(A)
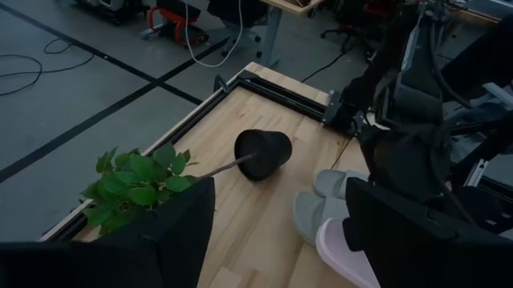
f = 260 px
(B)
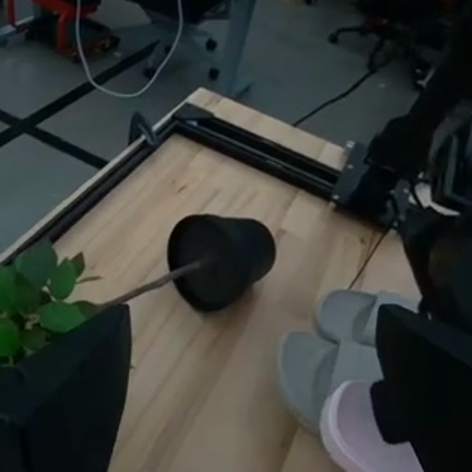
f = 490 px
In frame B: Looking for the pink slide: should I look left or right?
right
